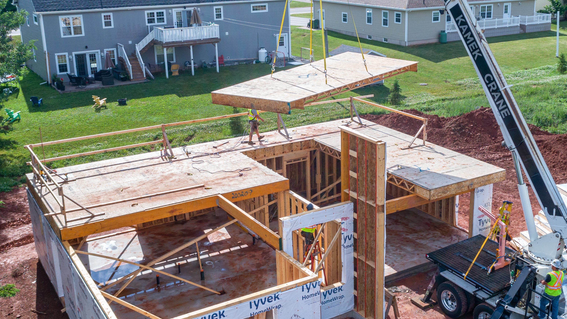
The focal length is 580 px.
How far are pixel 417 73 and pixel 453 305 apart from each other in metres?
26.8

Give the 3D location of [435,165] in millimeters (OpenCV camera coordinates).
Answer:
(4230, 169, 15798)

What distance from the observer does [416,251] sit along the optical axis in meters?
16.5

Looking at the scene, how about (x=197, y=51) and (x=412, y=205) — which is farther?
(x=197, y=51)

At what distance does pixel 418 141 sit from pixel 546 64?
2538 cm

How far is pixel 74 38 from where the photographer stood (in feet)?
129

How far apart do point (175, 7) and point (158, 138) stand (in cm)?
1753

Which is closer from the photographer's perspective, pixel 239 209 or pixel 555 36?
pixel 239 209

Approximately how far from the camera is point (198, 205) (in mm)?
13483

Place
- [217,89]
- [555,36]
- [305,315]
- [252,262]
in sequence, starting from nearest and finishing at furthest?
[305,315] → [252,262] → [217,89] → [555,36]

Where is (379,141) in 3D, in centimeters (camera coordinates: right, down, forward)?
(200, -38, 1199)

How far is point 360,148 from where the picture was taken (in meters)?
12.5

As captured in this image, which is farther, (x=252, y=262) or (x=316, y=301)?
(x=252, y=262)

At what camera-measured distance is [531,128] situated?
25.4 m

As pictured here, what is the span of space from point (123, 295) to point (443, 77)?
27.2m

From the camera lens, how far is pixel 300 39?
50350 mm

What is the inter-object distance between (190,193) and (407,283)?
6088mm

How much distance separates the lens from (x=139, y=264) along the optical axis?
16271mm

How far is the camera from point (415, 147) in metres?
17.6

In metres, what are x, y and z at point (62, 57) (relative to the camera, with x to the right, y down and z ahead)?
(-14.06, -6.57, 39.22)

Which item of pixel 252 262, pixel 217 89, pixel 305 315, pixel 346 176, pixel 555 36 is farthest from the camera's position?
pixel 555 36

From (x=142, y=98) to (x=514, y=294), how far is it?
27.5 metres

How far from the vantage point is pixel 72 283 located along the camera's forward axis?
521 inches
